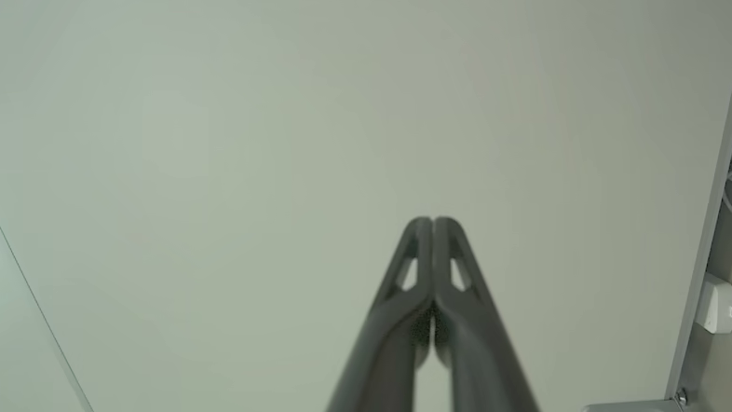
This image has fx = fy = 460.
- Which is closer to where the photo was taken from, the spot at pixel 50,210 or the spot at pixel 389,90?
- The spot at pixel 389,90.
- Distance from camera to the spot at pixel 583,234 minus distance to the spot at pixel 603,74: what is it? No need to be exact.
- 11 centimeters.
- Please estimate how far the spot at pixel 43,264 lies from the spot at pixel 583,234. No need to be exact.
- 90 centimeters.
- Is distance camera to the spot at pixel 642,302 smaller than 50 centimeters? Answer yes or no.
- No.
